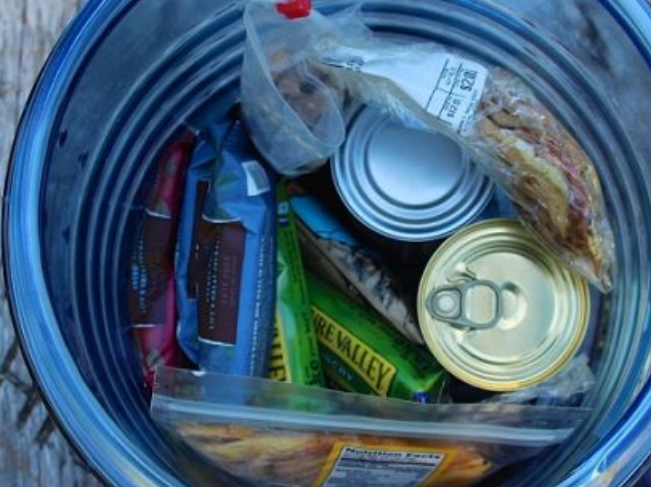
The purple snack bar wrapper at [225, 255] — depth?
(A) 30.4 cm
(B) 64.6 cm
B
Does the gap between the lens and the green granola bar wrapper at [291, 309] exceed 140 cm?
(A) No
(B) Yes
A
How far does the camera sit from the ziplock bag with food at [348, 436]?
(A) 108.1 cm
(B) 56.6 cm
B
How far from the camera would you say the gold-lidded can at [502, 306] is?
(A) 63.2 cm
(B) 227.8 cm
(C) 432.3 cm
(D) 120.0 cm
A
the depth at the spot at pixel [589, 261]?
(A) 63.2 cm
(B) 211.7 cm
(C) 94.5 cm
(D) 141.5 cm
A
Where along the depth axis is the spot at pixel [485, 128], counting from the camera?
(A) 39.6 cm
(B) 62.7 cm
B
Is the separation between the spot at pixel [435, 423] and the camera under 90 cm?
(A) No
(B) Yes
B
